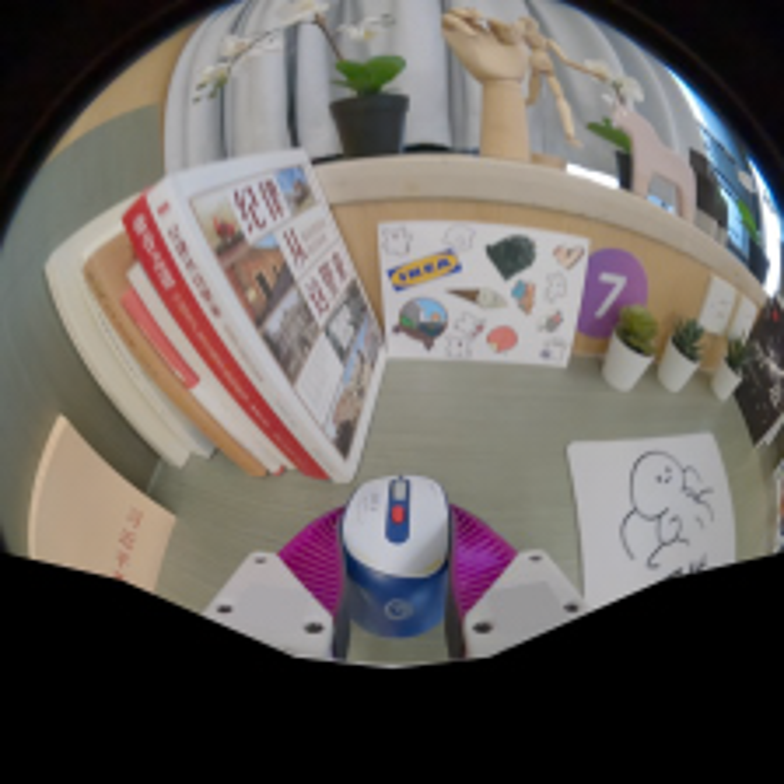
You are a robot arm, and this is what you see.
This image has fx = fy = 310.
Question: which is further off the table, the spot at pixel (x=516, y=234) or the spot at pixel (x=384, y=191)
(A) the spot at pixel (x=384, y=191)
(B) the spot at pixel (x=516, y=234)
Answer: (A) the spot at pixel (x=384, y=191)

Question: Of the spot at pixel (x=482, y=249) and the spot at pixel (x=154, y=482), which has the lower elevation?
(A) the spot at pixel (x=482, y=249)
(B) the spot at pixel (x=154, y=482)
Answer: (B) the spot at pixel (x=154, y=482)

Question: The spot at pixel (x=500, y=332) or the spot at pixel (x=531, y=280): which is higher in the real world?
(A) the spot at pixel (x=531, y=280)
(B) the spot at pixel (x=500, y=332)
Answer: (A) the spot at pixel (x=531, y=280)

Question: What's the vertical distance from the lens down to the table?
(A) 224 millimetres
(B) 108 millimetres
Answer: (A) 224 millimetres

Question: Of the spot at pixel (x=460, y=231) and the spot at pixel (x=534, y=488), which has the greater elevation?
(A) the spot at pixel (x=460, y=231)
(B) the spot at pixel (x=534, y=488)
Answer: (A) the spot at pixel (x=460, y=231)

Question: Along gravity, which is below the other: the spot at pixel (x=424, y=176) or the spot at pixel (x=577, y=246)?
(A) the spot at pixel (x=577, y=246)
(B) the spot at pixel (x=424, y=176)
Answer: (A) the spot at pixel (x=577, y=246)

